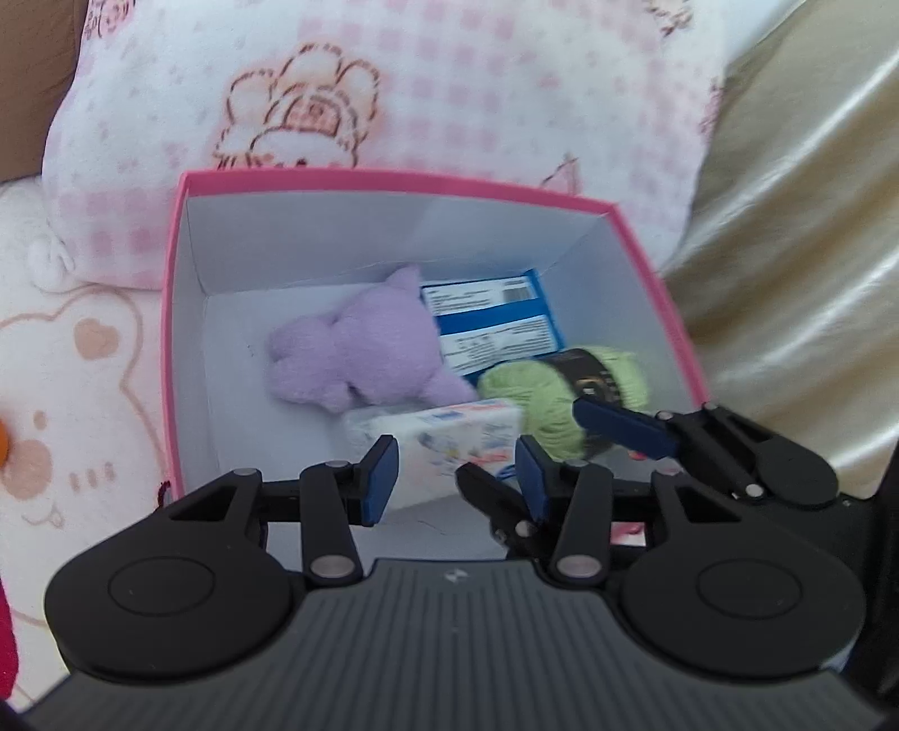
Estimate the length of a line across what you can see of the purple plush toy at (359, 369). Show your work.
Physical size ≈ 9.2 cm
Edges: (293, 401), (438, 333)
Size in pixels = √((438 − 293)² + (401 − 333)²) = 160 px
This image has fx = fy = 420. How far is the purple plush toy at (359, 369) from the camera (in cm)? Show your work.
Distance from the camera = focal length × physical size / size in pixels = 420 × 9.2 / 160 = 24.1 cm
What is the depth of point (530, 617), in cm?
5.0
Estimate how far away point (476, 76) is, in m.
0.245
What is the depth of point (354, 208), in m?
0.219
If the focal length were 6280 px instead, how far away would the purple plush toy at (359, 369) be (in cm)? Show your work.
Distance from the camera = focal length × physical size / size in pixels = 6280 × 9.2 / 160 = 361.1 cm
